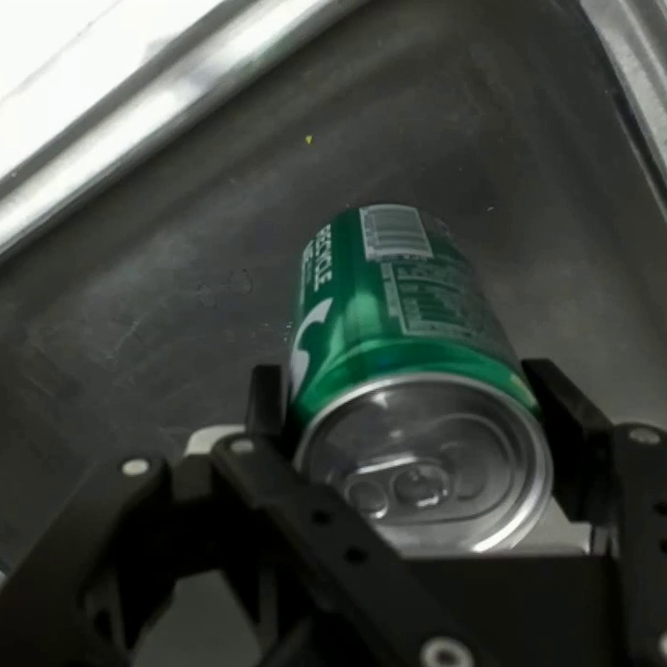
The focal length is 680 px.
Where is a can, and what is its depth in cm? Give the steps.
Location: (413, 409)
Edges: (290, 396), (518, 366)
Size in the image = sqrt((518 - 290)^2 + (396 - 366)^2) = 230 px
True size: about 4.8 cm
Distance from the camera = focal length * true size / size in the image = 680 * 4.8 / 230 = 14.2 cm
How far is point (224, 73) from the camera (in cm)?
23.3
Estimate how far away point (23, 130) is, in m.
0.244
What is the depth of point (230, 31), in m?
0.224
